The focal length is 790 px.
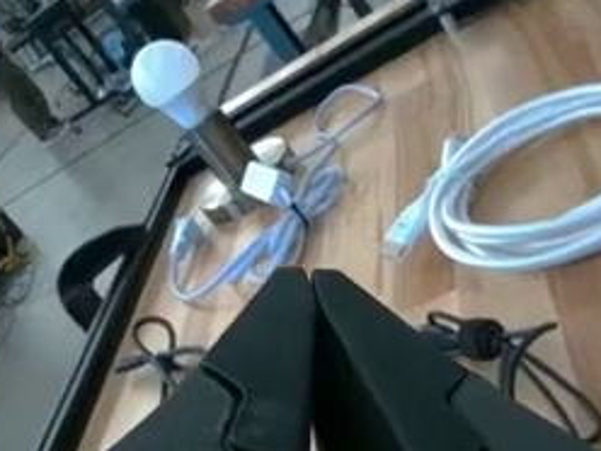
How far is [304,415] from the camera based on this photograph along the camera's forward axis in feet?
0.227

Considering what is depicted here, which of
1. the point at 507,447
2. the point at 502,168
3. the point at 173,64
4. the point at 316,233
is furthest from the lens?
the point at 173,64

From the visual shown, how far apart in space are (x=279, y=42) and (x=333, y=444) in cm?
188.7

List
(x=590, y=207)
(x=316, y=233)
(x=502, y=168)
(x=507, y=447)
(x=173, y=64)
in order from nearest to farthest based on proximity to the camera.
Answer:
1. (x=507, y=447)
2. (x=590, y=207)
3. (x=502, y=168)
4. (x=316, y=233)
5. (x=173, y=64)

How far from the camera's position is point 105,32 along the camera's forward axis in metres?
5.842

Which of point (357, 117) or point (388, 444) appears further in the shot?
point (357, 117)

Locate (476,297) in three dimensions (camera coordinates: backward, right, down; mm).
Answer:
(-405, 87, 35)

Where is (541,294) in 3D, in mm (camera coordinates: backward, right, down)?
(-377, 111, 32)

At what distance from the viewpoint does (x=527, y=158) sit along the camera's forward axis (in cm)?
47.7

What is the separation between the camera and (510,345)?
1.135ft

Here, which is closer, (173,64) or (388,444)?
(388,444)

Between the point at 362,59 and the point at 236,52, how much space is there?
4695 mm

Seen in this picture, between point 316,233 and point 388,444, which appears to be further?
point 316,233

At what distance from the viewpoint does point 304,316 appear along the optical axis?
90 mm

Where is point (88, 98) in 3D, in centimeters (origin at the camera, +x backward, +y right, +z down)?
(-594.4, -165.0, -98.7)

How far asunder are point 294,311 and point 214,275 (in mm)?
524

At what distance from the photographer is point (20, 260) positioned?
4.564m

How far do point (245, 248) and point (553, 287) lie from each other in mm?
249

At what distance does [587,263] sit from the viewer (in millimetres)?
377

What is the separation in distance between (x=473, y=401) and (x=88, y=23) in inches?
241.82

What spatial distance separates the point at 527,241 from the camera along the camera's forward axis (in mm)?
384

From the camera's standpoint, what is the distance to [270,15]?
186.7 cm

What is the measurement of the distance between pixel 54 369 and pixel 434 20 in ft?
8.881
